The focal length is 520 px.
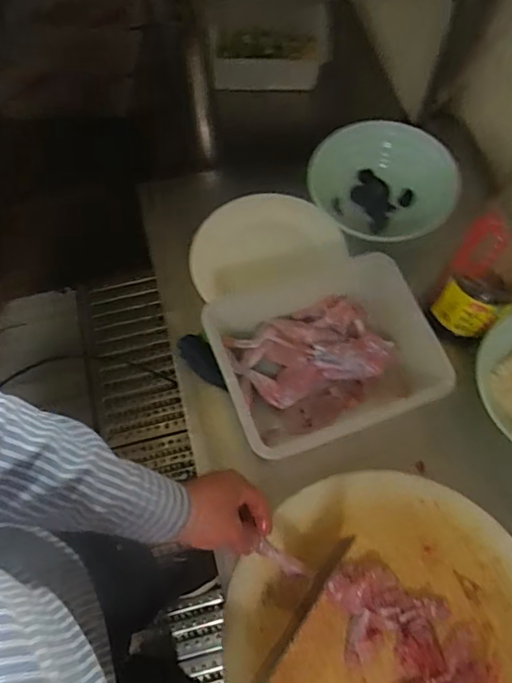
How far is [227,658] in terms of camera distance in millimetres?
585

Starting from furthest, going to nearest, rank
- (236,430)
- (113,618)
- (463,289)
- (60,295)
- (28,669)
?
(60,295) > (113,618) > (236,430) > (463,289) > (28,669)

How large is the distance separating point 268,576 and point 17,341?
132.7 cm

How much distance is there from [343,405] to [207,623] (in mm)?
893

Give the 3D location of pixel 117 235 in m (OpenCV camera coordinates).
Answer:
(-0.466, -0.355, 1.749)

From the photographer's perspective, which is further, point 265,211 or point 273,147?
point 273,147

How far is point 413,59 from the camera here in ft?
3.84

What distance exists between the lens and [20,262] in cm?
170.7

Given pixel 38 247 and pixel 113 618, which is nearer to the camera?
pixel 113 618

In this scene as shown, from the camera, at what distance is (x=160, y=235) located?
3.145 ft

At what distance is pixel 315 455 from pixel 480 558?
0.862ft

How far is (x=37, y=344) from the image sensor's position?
5.407ft

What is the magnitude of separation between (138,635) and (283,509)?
868 mm

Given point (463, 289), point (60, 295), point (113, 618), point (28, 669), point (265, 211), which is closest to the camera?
point (28, 669)

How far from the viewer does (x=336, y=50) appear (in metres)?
1.22

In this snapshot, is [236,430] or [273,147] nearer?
[236,430]

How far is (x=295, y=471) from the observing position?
2.568ft

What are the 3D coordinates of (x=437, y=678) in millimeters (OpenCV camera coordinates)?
(203, 377, 570)

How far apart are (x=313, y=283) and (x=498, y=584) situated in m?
0.45

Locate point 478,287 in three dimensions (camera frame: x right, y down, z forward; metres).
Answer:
(0.283, -0.068, 0.669)

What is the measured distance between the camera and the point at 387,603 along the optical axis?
0.60 metres

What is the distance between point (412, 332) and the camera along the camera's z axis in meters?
0.73

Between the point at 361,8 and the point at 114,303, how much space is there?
106.2 centimetres
